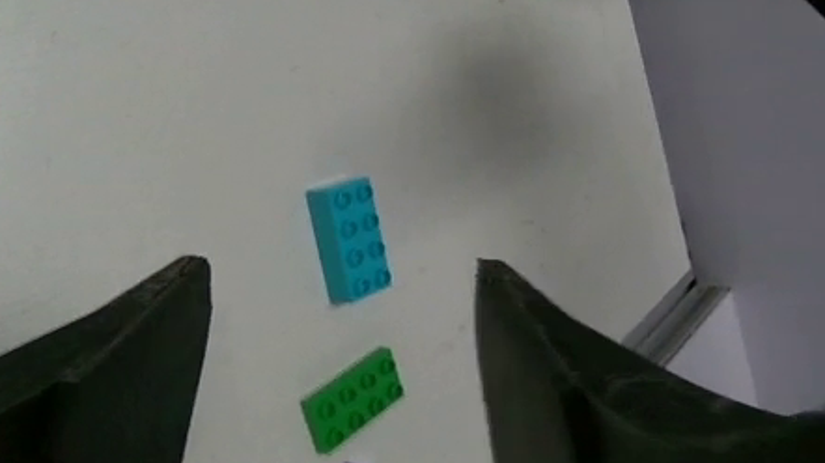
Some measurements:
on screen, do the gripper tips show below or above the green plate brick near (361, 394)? In the photo, the gripper tips are above the green plate brick near (361, 394).
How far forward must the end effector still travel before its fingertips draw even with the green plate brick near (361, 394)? 8.9 cm in the pointing direction.
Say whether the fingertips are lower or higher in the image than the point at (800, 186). The fingertips are lower in the image.
